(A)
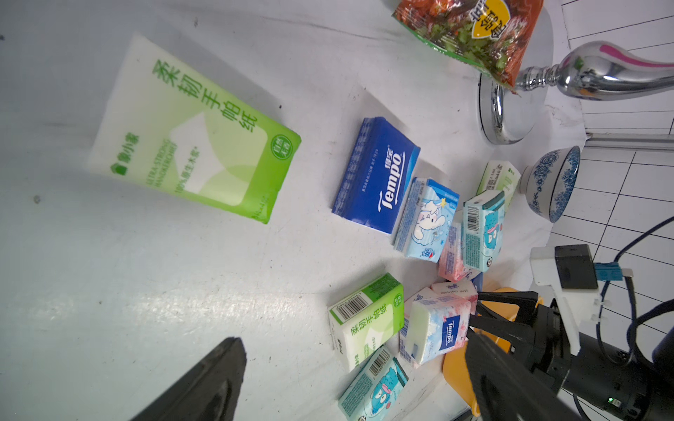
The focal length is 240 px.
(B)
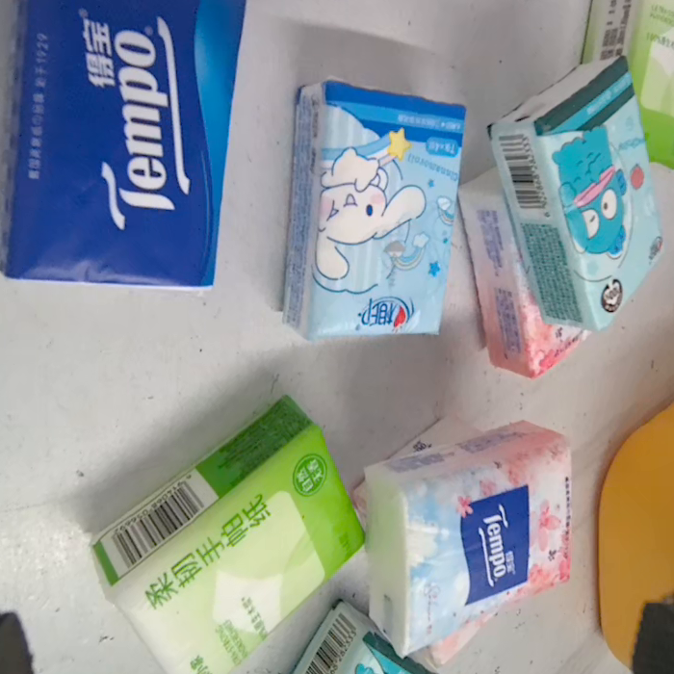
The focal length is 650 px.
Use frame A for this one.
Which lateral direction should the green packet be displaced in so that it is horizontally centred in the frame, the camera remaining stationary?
right

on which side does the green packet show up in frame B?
left

